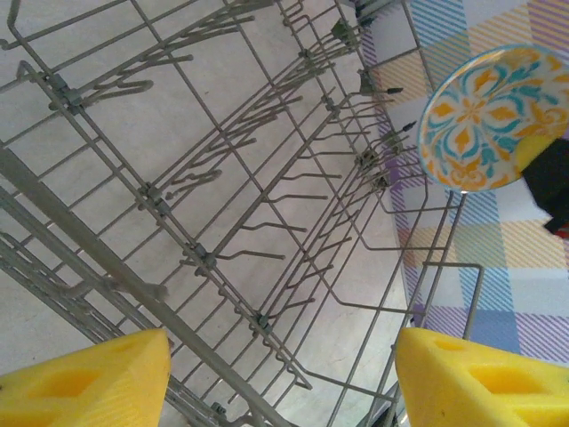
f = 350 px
<question>Estimate the true distance between point column 217, row 401 and point column 482, row 153. Answer in a sentence.</question>
<answer>The actual distance between point column 217, row 401 and point column 482, row 153 is close to 14.8 in.</answer>
<question>camera to point column 309, row 255 distance pls
Answer in a sentence.</question>
<answer>Point column 309, row 255 has a depth from the camera of 19.6 in.</answer>
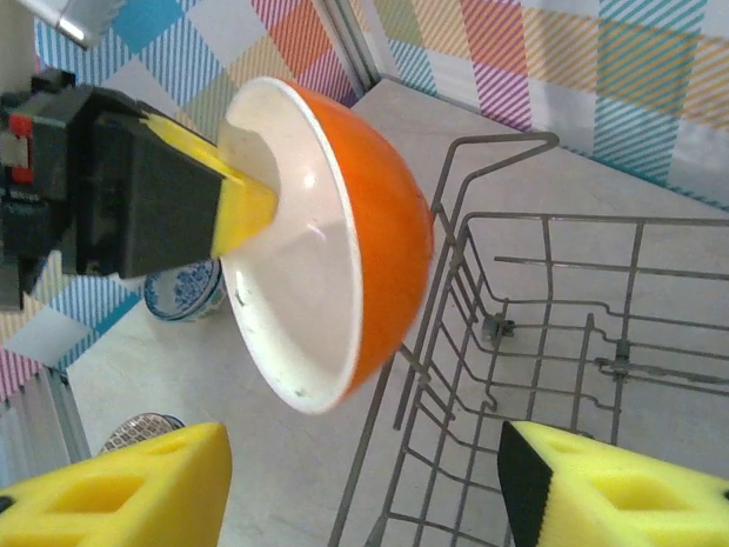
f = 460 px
<question>Estimate the true distance between point column 112, row 52 and point column 368, row 145. Answer in a sentence.</question>
<answer>The actual distance between point column 112, row 52 and point column 368, row 145 is close to 23.2 in.</answer>
<question>camera to point column 368, row 145 distance pls
Answer in a sentence.</question>
<answer>Point column 368, row 145 has a depth from the camera of 5.5 in.</answer>
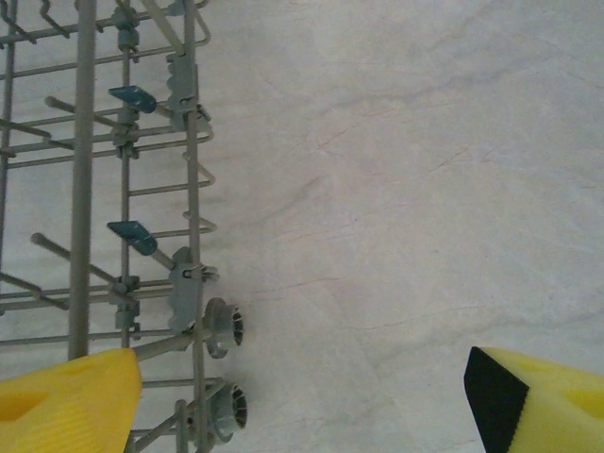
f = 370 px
<question>Estimate the true distance between point column 396, row 431 and point column 59, row 185. Answer in a sentence.</question>
<answer>The actual distance between point column 396, row 431 and point column 59, row 185 is close to 11.4 in.</answer>
<question>camera to point column 396, row 431 distance pls
Answer in a sentence.</question>
<answer>Point column 396, row 431 has a depth from the camera of 8.7 in.</answer>
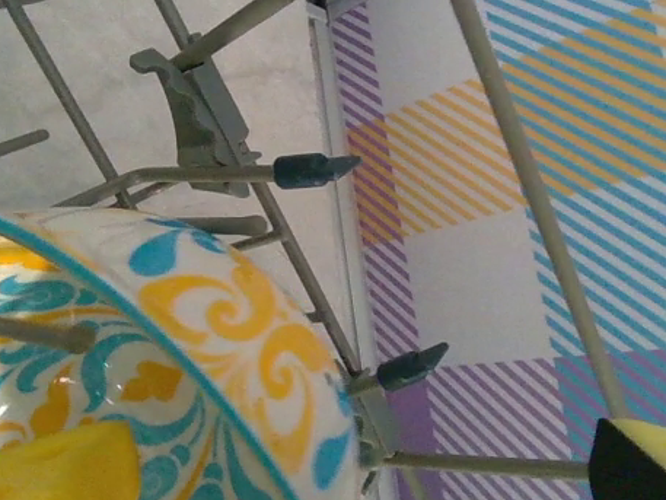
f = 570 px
<question>Estimate the true distance between point column 225, row 6 and point column 372, row 252. Answer in a sentence.</question>
<answer>The actual distance between point column 225, row 6 and point column 372, row 252 is close to 7.3 in.</answer>
<question>camera to point column 574, row 245 distance pls
Answer in a sentence.</question>
<answer>Point column 574, row 245 has a depth from the camera of 12.1 in.</answer>
